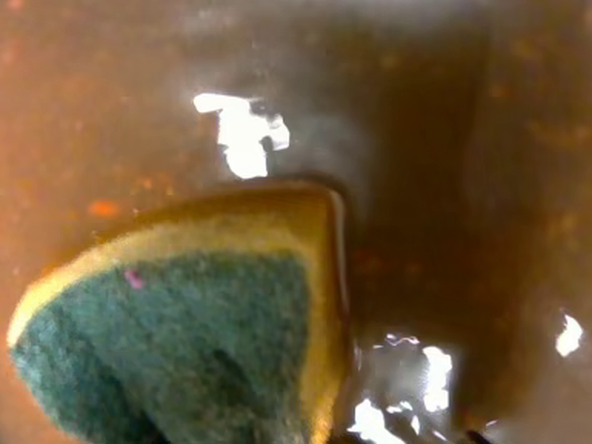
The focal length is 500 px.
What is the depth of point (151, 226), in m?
0.091
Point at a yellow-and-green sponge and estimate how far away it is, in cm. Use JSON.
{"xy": [188, 337], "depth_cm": 7.7}
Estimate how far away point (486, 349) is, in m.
0.097
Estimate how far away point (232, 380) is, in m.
0.079
